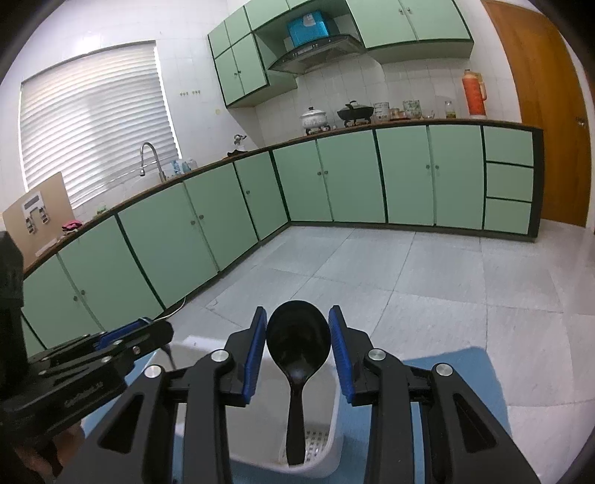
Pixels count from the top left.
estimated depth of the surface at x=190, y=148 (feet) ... 5.9
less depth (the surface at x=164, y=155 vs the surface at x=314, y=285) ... surface at x=314, y=285
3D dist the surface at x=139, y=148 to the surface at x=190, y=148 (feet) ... 1.7
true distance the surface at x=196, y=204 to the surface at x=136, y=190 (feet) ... 2.2
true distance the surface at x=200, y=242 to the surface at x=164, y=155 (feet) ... 3.1
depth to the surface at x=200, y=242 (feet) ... 4.7
